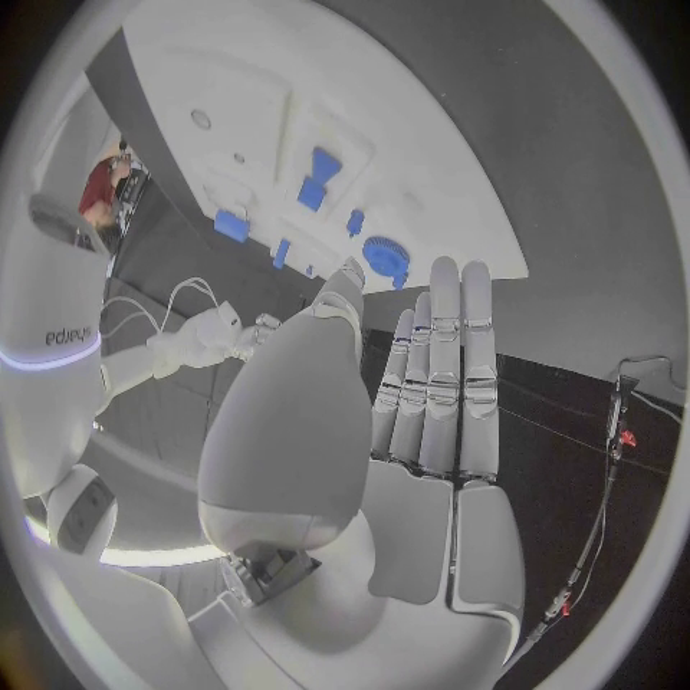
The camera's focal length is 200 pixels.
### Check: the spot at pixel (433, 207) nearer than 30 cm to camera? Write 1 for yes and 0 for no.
1

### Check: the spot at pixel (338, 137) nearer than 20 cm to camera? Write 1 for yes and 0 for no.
1

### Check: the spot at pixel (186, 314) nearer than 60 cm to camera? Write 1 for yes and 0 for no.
0

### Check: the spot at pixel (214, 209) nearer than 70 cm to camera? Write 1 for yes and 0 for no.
1

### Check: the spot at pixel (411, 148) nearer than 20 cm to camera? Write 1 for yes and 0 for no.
1

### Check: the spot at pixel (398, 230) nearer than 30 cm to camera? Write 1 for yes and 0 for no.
1

